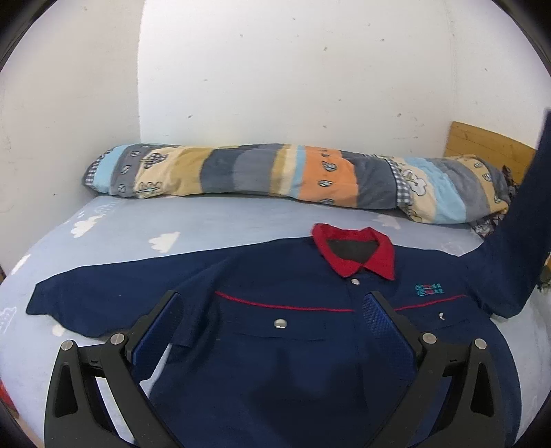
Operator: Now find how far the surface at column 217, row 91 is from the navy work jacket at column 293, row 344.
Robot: 115.6 centimetres
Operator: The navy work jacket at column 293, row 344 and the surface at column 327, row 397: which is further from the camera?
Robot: the navy work jacket at column 293, row 344
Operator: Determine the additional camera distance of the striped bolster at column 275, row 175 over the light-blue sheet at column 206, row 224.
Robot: 8.0 centimetres
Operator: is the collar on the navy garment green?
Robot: no, it's red
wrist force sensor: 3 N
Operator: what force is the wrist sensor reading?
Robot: the wrist sensor is reading 3 N.
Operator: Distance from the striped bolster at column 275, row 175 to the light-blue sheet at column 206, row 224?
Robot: 24.0 centimetres
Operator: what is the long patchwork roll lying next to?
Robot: the back wall
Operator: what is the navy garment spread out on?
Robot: a bed with a pale blue sheet
